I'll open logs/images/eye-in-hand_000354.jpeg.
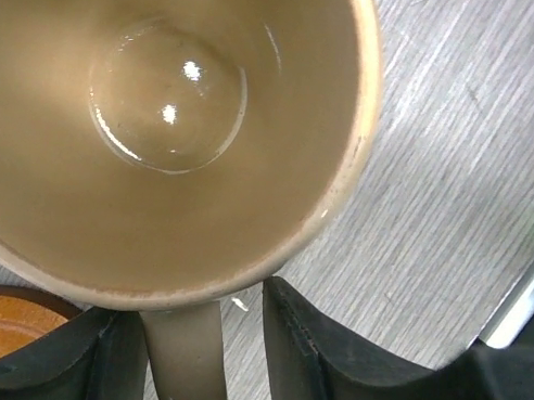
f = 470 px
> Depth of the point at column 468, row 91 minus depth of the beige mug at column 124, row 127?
3.2 cm
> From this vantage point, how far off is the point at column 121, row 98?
15.3 cm
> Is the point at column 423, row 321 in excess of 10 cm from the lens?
Yes
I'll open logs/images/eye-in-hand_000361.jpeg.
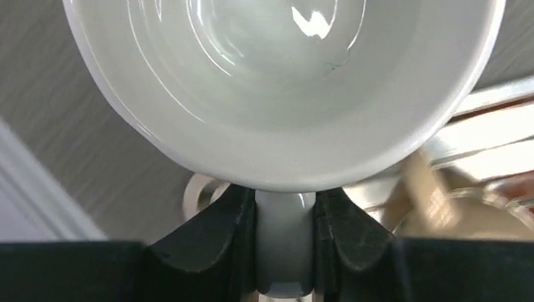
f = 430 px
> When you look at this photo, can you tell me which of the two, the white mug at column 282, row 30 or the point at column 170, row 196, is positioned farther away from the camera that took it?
The point at column 170, row 196
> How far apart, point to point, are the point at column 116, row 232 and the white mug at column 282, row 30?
29.6 cm
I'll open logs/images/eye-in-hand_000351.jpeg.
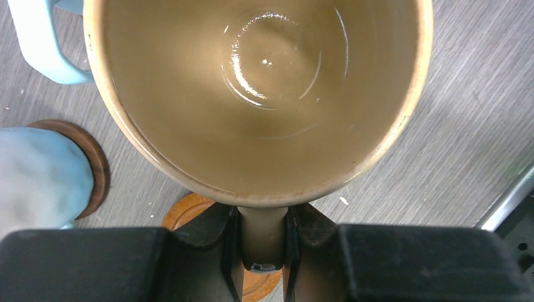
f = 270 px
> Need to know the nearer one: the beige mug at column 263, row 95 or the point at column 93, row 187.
The beige mug at column 263, row 95
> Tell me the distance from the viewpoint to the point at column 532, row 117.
19.1 cm
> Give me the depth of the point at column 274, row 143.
11.3 cm
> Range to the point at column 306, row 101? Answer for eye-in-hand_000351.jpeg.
12.9 cm
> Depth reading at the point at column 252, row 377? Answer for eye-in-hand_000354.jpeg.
19.7 cm
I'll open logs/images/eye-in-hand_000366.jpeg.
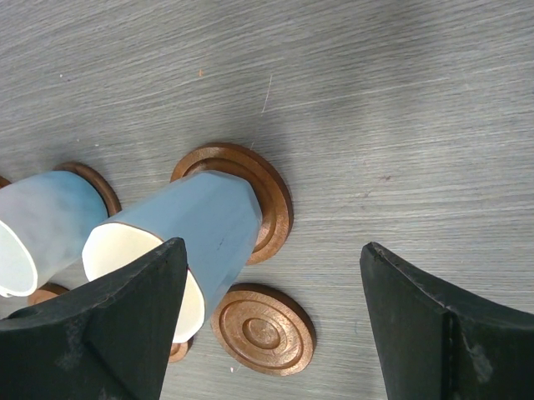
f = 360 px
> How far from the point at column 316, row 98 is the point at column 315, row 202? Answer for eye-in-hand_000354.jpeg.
2.8 cm
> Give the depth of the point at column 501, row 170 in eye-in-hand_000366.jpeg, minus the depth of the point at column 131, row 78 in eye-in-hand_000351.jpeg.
13.7 cm
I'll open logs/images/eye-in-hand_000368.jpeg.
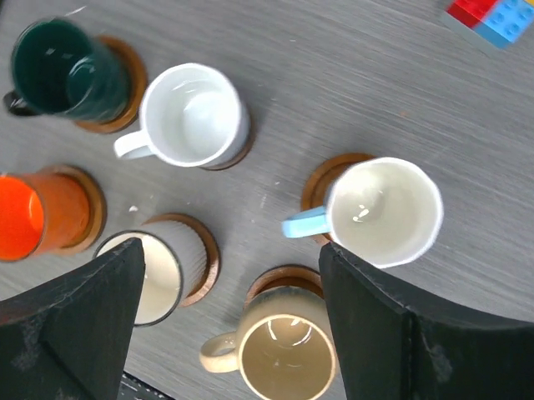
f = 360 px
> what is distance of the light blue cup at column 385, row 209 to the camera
28.8 cm
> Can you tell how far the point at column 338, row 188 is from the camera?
27.7 cm
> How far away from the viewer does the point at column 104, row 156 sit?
41.4 cm
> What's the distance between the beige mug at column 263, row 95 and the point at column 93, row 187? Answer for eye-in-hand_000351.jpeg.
18.1 cm
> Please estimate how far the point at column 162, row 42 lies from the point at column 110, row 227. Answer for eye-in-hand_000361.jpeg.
29.1 cm
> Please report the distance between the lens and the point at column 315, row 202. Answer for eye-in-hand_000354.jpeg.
9.1 cm
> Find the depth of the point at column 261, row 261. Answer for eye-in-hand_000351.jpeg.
10.3 cm
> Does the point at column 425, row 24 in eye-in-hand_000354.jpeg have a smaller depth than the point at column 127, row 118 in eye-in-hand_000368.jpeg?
Yes
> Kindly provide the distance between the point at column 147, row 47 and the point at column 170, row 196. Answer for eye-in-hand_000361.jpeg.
25.8 cm
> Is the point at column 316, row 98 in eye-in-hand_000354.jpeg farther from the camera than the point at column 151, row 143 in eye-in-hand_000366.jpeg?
No
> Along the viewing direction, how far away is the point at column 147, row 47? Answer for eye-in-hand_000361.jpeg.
10.4 cm
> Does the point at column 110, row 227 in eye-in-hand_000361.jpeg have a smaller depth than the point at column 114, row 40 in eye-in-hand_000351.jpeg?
No
